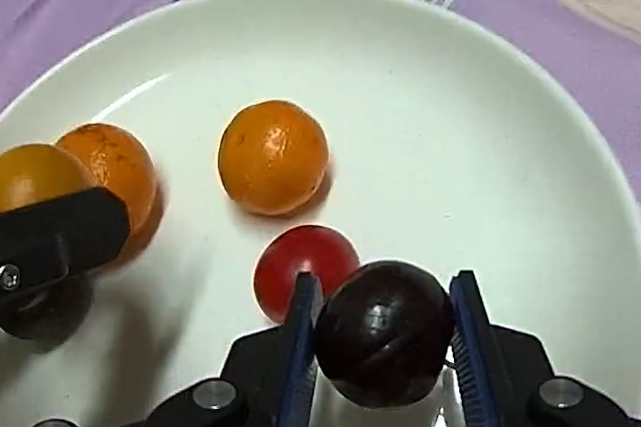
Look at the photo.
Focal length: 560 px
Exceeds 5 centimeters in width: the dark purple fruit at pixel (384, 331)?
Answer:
no
